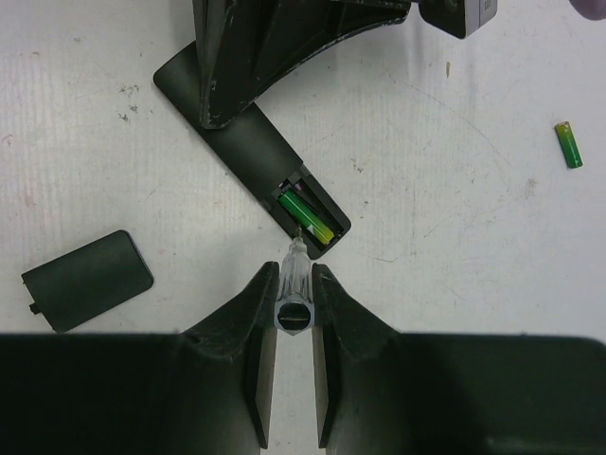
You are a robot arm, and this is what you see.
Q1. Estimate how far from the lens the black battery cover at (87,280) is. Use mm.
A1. Approximately 202 mm.

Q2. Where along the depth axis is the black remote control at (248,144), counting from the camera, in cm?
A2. Maybe 22.4 cm.

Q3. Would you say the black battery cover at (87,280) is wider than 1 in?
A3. yes

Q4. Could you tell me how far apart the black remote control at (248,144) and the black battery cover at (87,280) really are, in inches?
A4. About 4.6 in apart.

